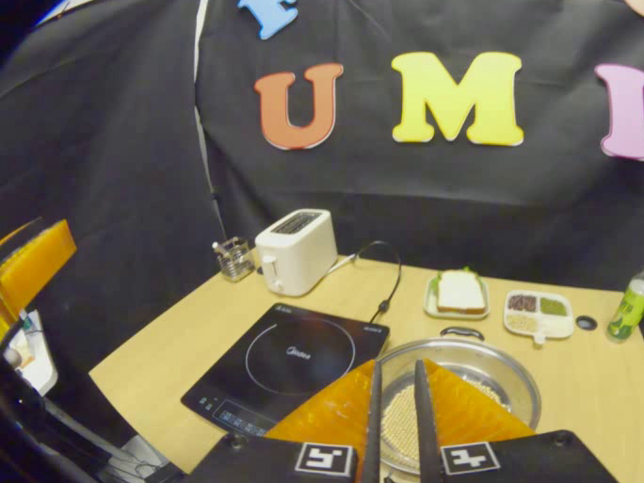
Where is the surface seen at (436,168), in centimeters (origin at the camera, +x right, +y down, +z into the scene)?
(30.8, -23.4, 77.3)

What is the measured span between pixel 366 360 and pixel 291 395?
0.475 ft

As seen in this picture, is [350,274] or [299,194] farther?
[299,194]

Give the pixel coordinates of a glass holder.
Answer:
[234,257]

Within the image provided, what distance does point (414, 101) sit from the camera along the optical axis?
2.381ft

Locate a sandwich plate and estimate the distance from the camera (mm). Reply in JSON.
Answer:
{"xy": [434, 312], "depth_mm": 619}

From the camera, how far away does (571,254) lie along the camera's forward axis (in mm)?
654

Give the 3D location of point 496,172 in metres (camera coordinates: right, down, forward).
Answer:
(0.455, -0.215, 0.692)

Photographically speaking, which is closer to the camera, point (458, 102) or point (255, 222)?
point (458, 102)

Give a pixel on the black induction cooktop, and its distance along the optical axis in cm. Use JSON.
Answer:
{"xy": [288, 361], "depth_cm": 48.6}

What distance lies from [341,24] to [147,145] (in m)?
0.72

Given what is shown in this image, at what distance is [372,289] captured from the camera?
0.76 metres

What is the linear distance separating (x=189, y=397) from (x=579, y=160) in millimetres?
1044

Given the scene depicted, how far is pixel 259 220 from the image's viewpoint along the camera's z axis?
115.6 centimetres

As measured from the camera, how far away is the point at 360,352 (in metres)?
0.49

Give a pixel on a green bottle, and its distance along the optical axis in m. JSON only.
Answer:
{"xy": [634, 299], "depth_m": 0.324}

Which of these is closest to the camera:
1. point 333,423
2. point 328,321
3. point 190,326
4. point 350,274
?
point 333,423

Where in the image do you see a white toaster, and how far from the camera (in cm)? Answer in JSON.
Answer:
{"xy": [296, 249], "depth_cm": 71.1}

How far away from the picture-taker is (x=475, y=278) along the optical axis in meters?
0.67

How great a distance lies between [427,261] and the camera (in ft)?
2.94

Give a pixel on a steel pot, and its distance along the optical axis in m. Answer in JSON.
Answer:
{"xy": [505, 375], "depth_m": 0.387}

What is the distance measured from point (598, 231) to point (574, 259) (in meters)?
0.12

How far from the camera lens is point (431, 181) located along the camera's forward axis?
31.25 inches
